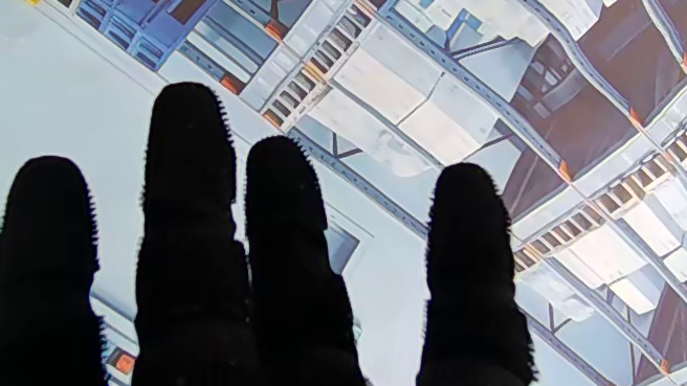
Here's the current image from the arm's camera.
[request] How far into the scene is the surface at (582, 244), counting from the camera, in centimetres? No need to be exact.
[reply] Maybe 67 centimetres.
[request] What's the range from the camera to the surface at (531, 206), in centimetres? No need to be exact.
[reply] I'd say 64 centimetres.
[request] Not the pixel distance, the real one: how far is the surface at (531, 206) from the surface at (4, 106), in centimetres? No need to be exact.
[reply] Roughly 52 centimetres.
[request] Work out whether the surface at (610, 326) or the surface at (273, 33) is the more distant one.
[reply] the surface at (610, 326)
